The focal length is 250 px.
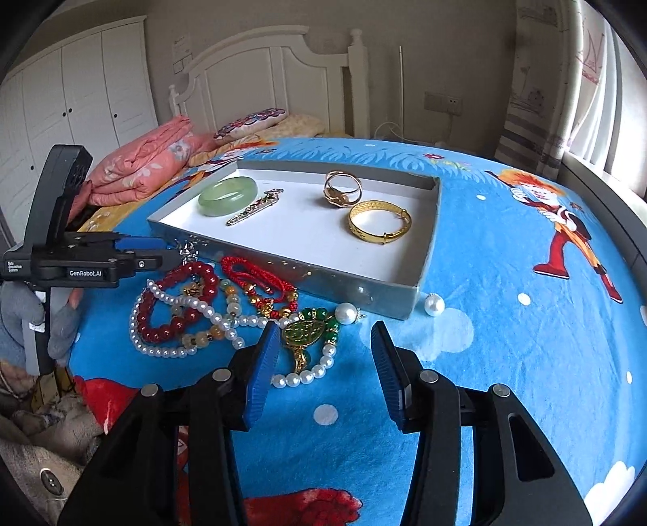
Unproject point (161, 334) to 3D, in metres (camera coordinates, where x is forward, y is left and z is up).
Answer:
(0.142, 0.114, -0.046)

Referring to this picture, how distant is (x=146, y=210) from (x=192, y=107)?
1.620 meters

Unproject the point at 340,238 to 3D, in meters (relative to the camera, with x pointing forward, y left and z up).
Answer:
(0.217, -0.013, 0.025)

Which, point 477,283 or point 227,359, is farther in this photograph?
point 477,283

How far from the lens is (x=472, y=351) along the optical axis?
0.129 m

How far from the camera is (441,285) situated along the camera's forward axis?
171mm

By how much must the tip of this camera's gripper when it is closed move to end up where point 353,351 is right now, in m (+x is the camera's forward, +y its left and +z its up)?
(0.012, -0.015, -0.013)

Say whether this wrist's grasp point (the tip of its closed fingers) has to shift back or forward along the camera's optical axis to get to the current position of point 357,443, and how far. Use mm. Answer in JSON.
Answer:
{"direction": "back", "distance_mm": 29}

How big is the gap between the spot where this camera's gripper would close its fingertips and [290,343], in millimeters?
24

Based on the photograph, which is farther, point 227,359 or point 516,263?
point 516,263

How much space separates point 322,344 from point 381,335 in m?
0.048

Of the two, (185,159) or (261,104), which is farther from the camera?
(261,104)

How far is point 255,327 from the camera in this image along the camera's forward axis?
15.7 centimetres

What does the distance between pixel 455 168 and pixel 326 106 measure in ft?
3.224

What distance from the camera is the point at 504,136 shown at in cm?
61.4

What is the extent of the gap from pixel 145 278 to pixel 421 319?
25.5 cm

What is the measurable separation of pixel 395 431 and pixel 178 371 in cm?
13.7

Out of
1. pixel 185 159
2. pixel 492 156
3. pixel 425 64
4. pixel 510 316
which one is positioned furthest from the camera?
pixel 185 159

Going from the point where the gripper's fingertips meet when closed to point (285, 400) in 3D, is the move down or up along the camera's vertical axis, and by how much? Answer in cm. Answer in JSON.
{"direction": "down", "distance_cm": 3.6}

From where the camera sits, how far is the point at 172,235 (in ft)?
0.727

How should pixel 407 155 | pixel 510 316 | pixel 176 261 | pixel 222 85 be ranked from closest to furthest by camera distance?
pixel 510 316, pixel 176 261, pixel 407 155, pixel 222 85

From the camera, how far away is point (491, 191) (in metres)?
0.282

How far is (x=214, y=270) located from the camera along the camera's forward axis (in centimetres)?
20.1

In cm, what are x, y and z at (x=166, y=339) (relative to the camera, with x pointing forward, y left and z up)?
(14.4, 11.1, -5.0)

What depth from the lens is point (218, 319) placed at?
0.143 meters

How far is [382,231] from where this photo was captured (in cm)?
21.8

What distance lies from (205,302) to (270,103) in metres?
1.388
